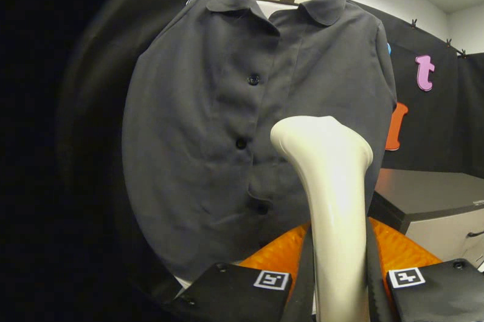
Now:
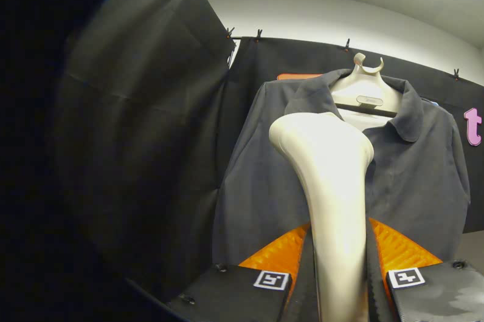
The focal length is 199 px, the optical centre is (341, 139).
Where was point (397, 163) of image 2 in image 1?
[305, 39]
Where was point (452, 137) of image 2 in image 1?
[377, 34]
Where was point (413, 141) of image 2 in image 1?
[327, 25]
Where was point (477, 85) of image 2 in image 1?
[434, 38]
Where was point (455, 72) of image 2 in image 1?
[413, 22]
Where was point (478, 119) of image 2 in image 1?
[431, 67]
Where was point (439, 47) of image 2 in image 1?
[405, 3]
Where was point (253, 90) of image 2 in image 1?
hidden
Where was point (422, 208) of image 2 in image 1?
[332, 91]
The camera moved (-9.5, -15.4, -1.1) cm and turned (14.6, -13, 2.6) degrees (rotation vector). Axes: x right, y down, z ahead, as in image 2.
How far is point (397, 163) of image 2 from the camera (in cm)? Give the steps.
Same point in image 1: (305, 39)
Lens distortion: too large to triangulate
Depth by eye ~ 34.1 cm
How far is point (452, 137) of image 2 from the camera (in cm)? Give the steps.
Same point in image 1: (377, 34)
Lens distortion: too large to triangulate
Depth by eye ~ 39.1 cm
